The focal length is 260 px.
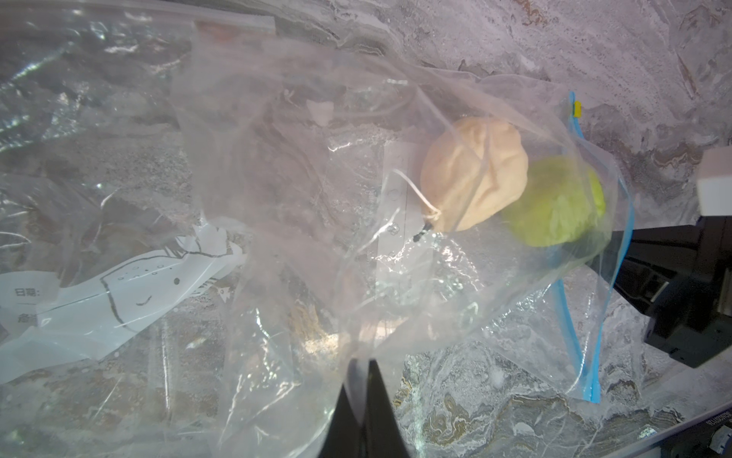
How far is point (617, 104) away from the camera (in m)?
0.27

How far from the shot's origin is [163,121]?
17.9cm

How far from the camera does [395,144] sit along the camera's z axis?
21.0 centimetres

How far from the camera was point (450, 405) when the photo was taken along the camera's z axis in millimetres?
251

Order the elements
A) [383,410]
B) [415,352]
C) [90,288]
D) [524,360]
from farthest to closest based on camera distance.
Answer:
1. [524,360]
2. [415,352]
3. [90,288]
4. [383,410]

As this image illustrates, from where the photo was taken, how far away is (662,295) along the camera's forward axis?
0.20 m

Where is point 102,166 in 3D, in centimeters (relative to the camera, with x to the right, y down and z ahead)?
(-17.6, -3.7, 17.3)

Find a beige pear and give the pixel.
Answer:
(473, 175)

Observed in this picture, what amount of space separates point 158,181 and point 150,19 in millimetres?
101

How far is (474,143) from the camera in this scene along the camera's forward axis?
200mm

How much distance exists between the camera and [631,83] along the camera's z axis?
0.27 metres

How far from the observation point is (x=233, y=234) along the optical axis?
7.64 inches

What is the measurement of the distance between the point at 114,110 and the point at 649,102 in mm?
487

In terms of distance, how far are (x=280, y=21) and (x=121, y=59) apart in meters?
0.11

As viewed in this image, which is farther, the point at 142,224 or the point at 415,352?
the point at 415,352

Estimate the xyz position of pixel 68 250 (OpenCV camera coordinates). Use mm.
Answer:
(-199, 16, 173)

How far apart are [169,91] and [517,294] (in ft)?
1.10

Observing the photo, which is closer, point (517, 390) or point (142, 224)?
point (142, 224)
